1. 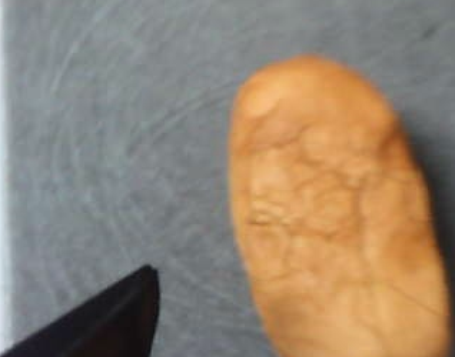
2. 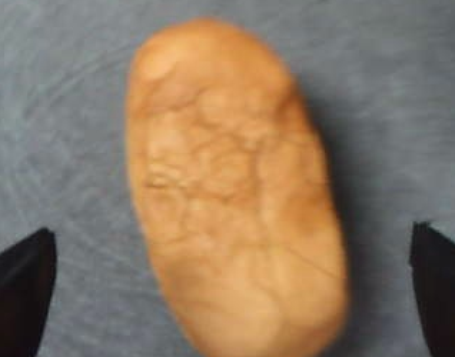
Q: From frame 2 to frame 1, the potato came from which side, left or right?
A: Left
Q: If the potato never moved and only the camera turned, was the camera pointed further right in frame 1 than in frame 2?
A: No
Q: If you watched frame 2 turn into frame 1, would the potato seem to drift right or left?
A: Right
